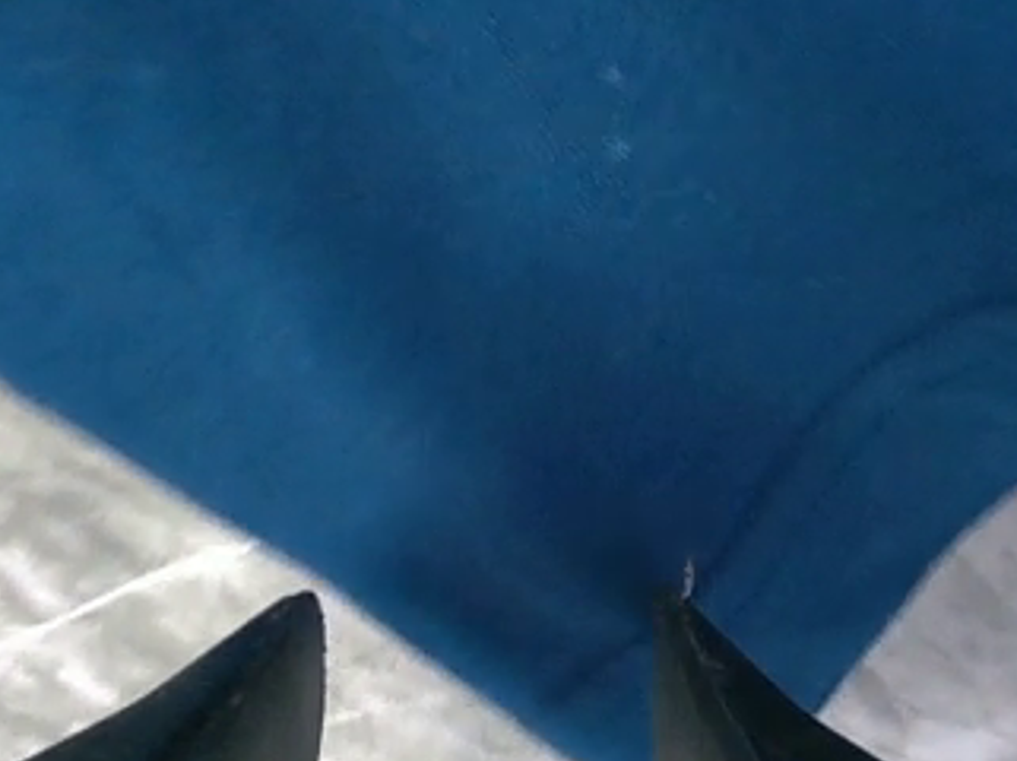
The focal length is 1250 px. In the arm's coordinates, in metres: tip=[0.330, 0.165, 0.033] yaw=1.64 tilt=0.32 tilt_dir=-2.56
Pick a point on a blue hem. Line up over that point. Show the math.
Blue hem: at (565, 195)
Spot straight below the gripper: (508, 539)
Error right in the image ≈ 0.006 m
Error up in the image ≈ 0.048 m
Image right, in the arm's axes = (cos(yaw), sin(yaw)) = (cos(1.64), sin(1.64)) = (-0.069, 0.998)
Image up, in the arm's axes = (-sin(yaw), cos(yaw)) = (-0.998, -0.069)
Move = error right * image right + error up * image up = 0.006 * (-0.069, 0.998) + 0.048 * (-0.998, -0.069) = (-0.048, 0.003) m
Goal = tip + move = (0.330, 0.165) + (-0.048, 0.003) = (0.282, 0.168) m
Length of the move = sqrt((-0.048)^2 + 0.003^2) = 0.048 m
Lined up before the move (within 0.02 m)? 0.048 >= 0.02, so no
